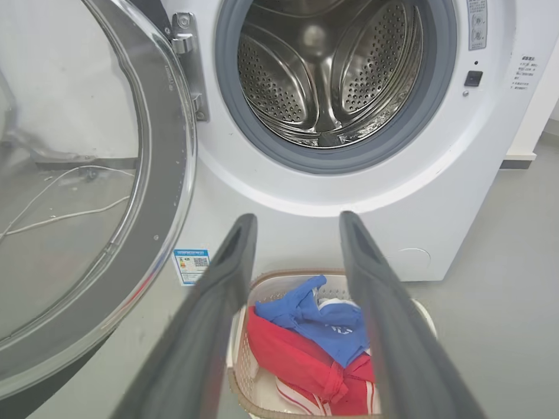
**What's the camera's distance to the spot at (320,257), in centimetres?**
61 centimetres

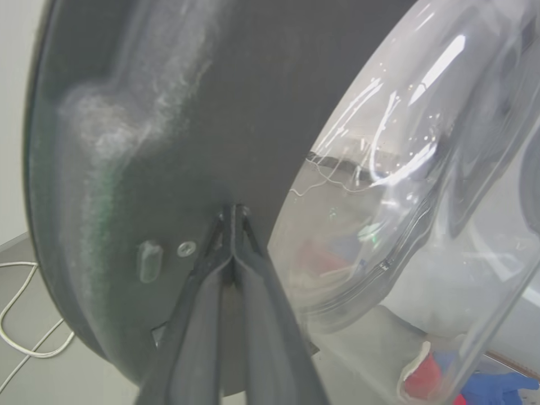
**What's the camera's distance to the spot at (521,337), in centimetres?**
50 centimetres

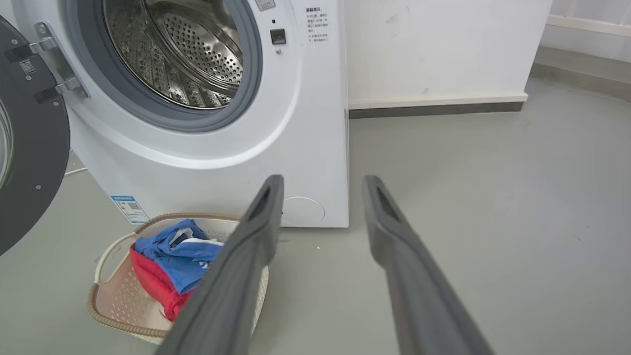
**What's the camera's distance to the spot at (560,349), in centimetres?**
48 centimetres

